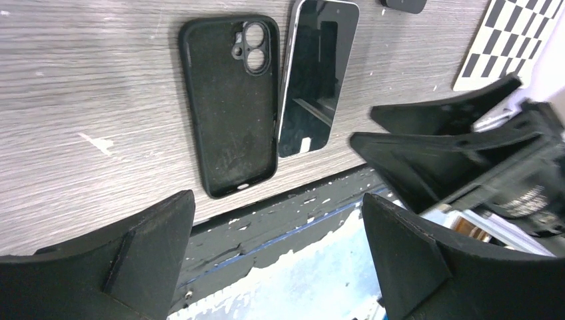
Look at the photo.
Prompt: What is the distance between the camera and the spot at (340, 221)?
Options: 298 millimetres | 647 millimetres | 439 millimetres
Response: 439 millimetres

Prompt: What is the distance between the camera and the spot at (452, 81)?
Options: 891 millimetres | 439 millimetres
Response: 439 millimetres

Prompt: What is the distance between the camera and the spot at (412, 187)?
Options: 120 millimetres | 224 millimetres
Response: 224 millimetres

